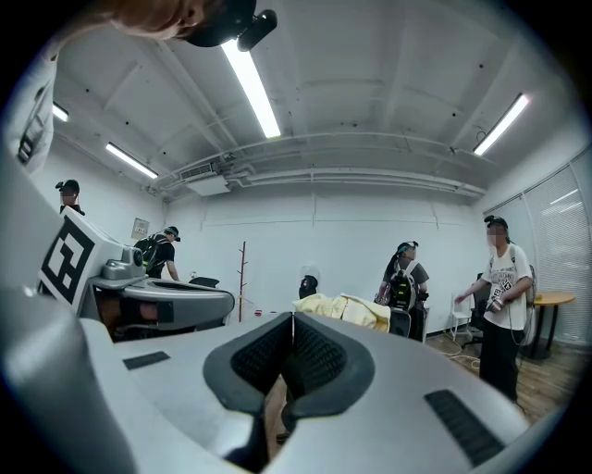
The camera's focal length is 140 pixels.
Camera-to-point at (228, 231) range? Use a full sentence.
=> The point at (228, 231) appears at a camera distance of 2.65 m.
Is the gap between the camera and the point at (413, 206) smaller than 4 m?
=> Yes
How far does the camera sit from the point at (350, 190)? Use a full sentence.
=> Seen from the camera, the point at (350, 190) lies at a depth of 2.42 m.
If I'm looking through this camera, how far away is the point at (351, 263)? Use a full sentence.
=> The range from the camera to the point at (351, 263) is 2.15 m.
how far the point at (413, 206) from the point at (398, 208)
Use a full sentence.
=> The distance separating the point at (413, 206) and the point at (398, 208) is roughly 0.33 m.
If I'm looking through this camera, how far away is the point at (254, 124)? Use a full sentence.
=> The distance between the lens and the point at (254, 124) is 1.91 m.
